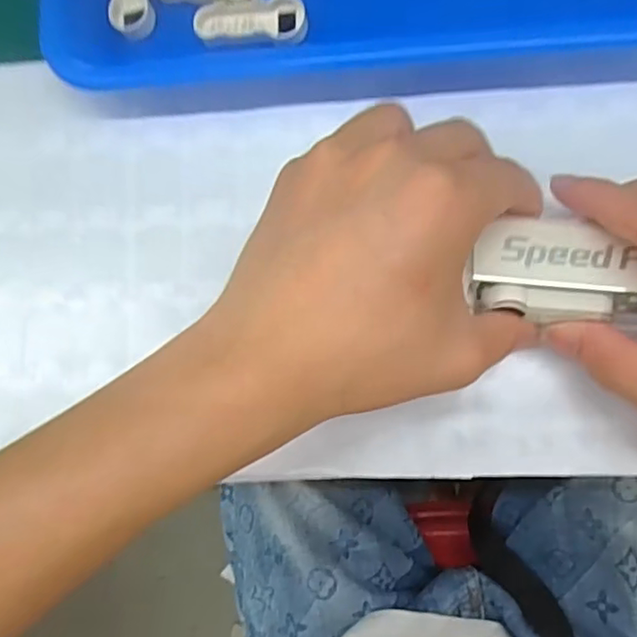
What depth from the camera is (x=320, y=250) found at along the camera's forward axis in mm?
185

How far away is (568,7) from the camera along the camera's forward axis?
286 mm

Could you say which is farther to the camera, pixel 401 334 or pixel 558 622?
pixel 558 622

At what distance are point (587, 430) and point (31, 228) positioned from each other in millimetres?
275

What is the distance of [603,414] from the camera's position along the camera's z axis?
0.25 m

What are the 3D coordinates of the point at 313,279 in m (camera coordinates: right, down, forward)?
(-0.001, -0.011, 0.184)

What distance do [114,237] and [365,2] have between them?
161 mm

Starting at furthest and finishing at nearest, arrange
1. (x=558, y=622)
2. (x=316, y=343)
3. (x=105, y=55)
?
(x=558, y=622)
(x=105, y=55)
(x=316, y=343)

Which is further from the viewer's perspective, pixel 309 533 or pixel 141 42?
pixel 309 533

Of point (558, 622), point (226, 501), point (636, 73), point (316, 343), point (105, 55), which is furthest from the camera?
point (226, 501)

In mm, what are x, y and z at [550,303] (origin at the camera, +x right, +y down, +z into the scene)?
(88, -6, 229)

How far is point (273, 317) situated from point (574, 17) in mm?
214

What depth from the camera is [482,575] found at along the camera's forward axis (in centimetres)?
42.3

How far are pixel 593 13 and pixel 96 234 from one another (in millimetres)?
251

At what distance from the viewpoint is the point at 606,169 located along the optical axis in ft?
0.84

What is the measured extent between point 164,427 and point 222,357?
2.6cm

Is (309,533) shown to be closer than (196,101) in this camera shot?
No

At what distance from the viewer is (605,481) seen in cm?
40.6

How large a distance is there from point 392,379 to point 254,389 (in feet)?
0.14

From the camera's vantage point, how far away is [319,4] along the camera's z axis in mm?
300

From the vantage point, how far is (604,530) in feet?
1.30

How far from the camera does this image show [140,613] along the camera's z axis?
989 mm

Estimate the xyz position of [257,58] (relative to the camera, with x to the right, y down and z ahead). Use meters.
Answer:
(-0.028, -0.119, 0.298)
